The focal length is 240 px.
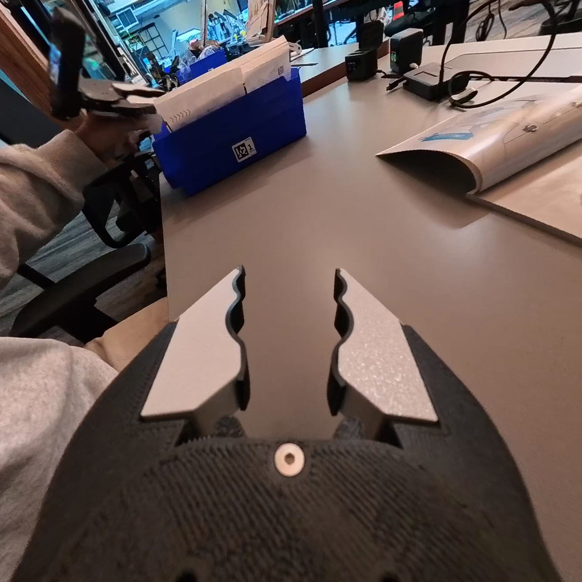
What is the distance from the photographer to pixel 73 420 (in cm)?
20.2

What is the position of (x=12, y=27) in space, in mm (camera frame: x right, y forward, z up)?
(-1264, 1108, 1196)

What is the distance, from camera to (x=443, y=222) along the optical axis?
9.13 inches

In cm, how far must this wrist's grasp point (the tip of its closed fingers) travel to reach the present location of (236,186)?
34.9

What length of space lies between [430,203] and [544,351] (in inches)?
6.63

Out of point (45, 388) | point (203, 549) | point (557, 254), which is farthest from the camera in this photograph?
point (45, 388)

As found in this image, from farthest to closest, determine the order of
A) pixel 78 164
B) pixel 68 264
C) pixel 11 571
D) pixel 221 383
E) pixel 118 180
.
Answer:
pixel 68 264, pixel 118 180, pixel 78 164, pixel 11 571, pixel 221 383

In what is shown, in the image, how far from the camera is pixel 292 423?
0.533 ft

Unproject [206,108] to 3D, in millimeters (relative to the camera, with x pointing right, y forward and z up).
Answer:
(-136, 394, 294)

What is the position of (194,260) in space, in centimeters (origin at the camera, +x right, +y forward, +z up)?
(-12.9, 32.7, 4.0)

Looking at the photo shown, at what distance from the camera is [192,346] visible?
81 millimetres

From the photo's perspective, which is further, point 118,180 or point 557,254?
point 118,180

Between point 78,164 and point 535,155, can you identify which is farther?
point 78,164

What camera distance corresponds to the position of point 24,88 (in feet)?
4.013

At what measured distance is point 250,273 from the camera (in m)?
0.273

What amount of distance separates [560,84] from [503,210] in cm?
27.7

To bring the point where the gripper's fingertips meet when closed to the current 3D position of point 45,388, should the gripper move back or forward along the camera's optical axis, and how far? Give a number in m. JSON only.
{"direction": "forward", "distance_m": 0.054}

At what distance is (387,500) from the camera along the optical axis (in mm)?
45

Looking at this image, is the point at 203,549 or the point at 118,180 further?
the point at 118,180

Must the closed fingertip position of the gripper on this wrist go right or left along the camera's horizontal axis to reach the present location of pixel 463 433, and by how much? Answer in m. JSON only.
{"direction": "right", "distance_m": 0.041}

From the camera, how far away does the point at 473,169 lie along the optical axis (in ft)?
0.731

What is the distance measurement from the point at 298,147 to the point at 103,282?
40.9 cm

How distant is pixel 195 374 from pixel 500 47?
0.761 metres

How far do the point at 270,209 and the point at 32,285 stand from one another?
299.3 centimetres

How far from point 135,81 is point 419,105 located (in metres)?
2.667

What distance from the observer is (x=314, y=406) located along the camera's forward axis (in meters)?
0.165

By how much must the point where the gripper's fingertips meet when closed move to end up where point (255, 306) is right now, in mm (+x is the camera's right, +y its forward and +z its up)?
(-35, 87, -30)
